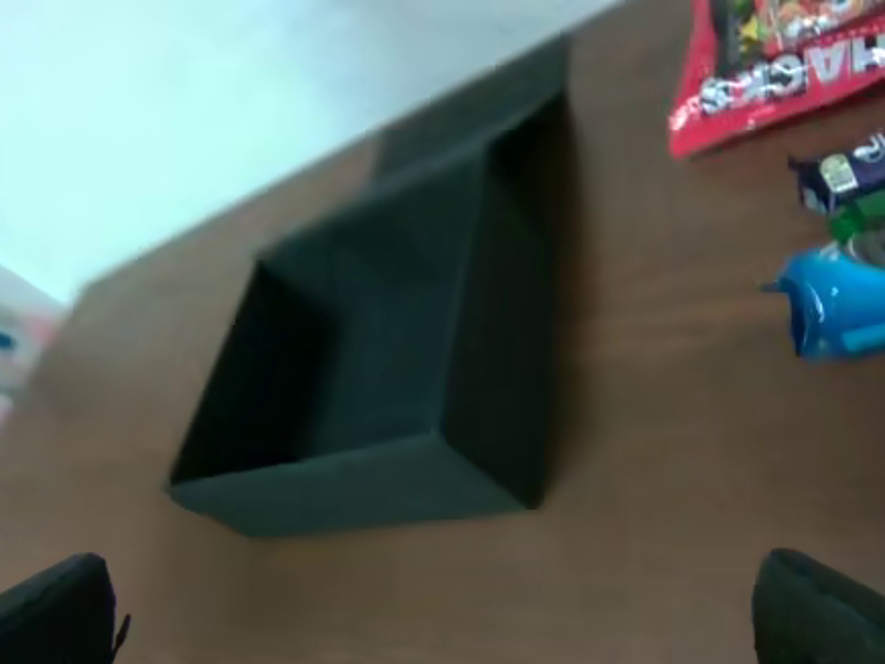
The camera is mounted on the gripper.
the red packet at column 798, row 82 camera range:
13.2 inches.
Image up/down needed from the gripper axis for the red packet at column 798, row 82:
Up.
the red packet at column 798, row 82 left-right relation to gripper:
Right.
